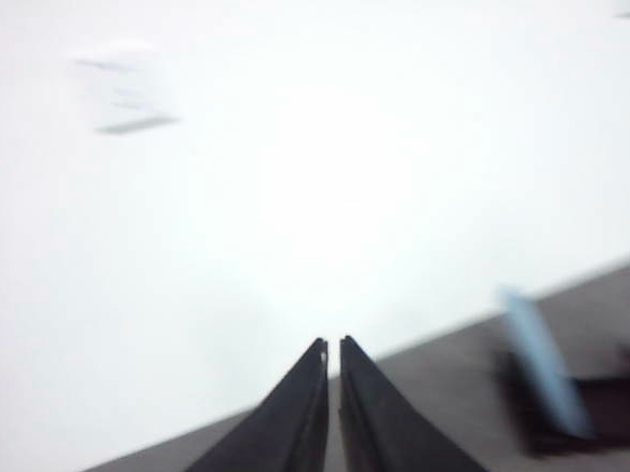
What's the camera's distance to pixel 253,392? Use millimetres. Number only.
827

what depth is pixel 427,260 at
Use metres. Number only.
0.860

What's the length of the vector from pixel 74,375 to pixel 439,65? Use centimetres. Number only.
71.3

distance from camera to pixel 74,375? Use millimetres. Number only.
724

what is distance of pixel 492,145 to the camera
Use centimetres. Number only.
83.1

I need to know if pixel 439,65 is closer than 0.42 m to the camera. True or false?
false

